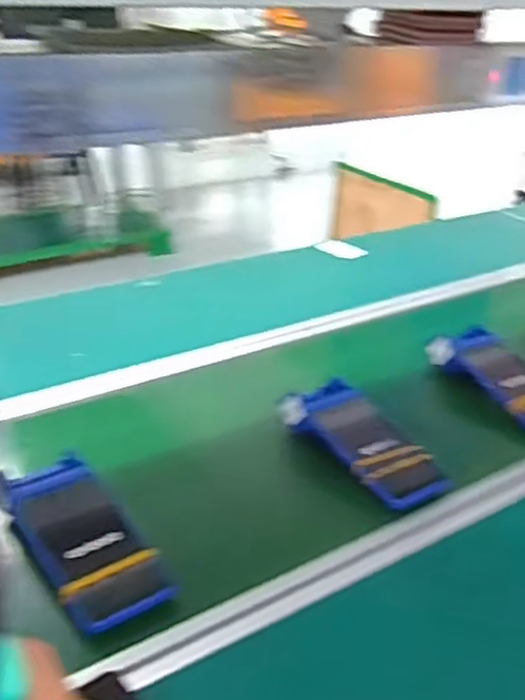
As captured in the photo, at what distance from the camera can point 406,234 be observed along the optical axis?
1.534 meters

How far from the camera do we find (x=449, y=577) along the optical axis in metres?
0.645

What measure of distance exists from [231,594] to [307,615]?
3.31 inches

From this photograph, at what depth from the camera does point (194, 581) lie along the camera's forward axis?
654 millimetres

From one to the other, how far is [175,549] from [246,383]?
13.85 inches

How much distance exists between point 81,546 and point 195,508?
0.469 ft

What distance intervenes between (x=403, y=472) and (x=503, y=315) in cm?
74.4

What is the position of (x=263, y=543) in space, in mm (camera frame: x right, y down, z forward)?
(1, 199, 720)

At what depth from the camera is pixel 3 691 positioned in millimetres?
214

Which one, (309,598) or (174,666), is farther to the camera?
(309,598)

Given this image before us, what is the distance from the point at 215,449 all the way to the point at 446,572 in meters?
0.336

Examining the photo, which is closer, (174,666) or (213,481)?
(174,666)

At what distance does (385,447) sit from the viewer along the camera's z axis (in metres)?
0.769

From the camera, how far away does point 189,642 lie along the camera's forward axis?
1.911 feet

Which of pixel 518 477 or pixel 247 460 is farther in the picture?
pixel 247 460

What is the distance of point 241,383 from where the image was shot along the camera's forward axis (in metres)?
0.999

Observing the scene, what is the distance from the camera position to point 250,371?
101.9 cm

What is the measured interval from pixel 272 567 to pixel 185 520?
10.6 centimetres

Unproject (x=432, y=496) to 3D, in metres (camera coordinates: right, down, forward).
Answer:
(0.177, 0.153, 0.718)

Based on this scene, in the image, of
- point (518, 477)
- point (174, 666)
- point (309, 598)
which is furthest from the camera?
point (518, 477)

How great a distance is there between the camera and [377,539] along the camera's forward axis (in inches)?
26.68

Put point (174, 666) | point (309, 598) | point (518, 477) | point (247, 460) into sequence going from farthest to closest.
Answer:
point (247, 460)
point (518, 477)
point (309, 598)
point (174, 666)

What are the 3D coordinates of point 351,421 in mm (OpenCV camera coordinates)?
(105, 85, 834)
